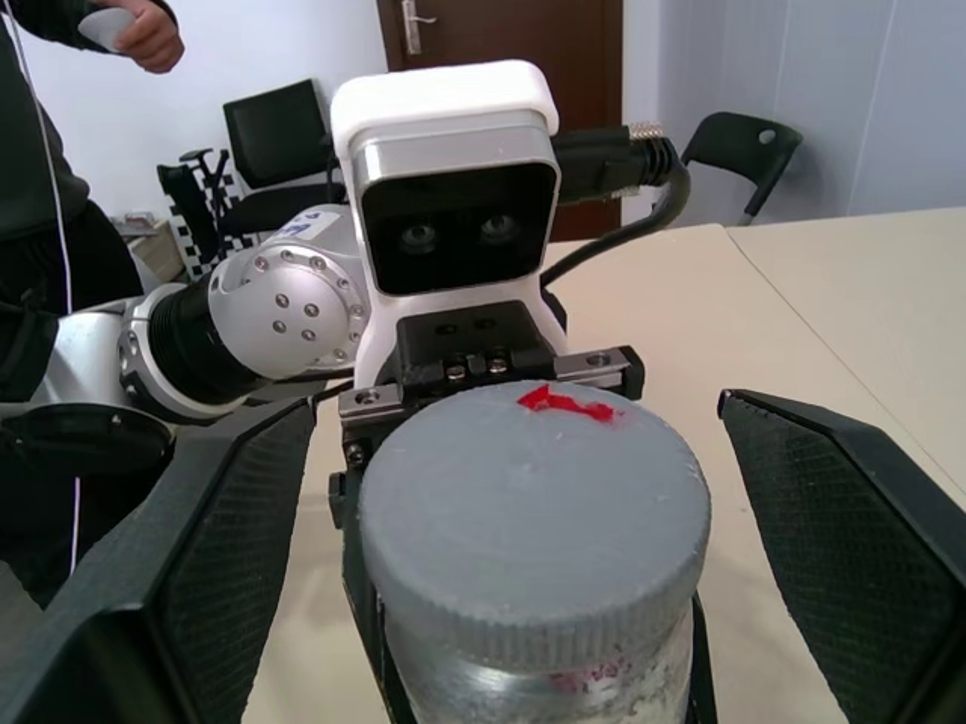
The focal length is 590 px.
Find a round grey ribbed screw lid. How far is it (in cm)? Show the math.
Position in the image: (535, 539)
Endpoints: (361, 526), (708, 526)
Size in pixels = 708 − 361 = 347 px
True size ≈ 4.3 cm
Depth = focal length × true size ÷ size in pixels = 590 × 4.3 ÷ 347 = 7.3 cm
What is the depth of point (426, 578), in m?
0.067
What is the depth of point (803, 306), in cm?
47.7
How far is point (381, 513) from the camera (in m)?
0.076
